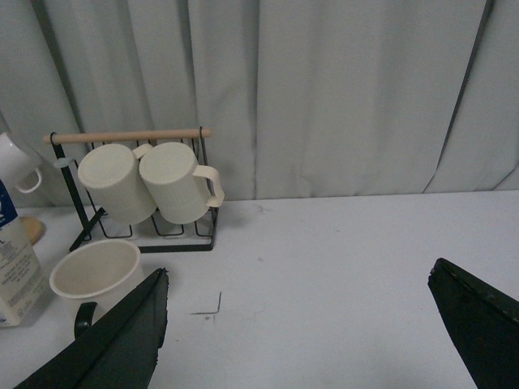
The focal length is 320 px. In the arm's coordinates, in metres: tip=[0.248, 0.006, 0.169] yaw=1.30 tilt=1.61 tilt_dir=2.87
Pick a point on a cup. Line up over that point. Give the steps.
Cup: pixel (172, 173)
Where the gripper would land: below the image
Offset right in the image ≈ -0.122 m
Offset up in the image ≈ 0.300 m
Image right, in the arm's axes = (cos(yaw), sin(yaw)) = (cos(1.30), sin(1.30)) = (0.267, 0.964)
Image up, in the arm's axes = (-sin(yaw), cos(yaw)) = (-0.964, 0.267)
Move = offset right × image right + offset up × image up = -0.122 × (0.267, 0.964) + 0.300 × (-0.964, 0.267) = (-0.322, -0.038) m
New position = tip + move = (0.248, 0.006) + (-0.322, -0.038) = (-0.074, -0.032) m
Length of the move = √((-0.322)² + (-0.038)²) = 0.324 m
Already lined up (within 0.02 m)? 0.324 ≥ 0.02, so no
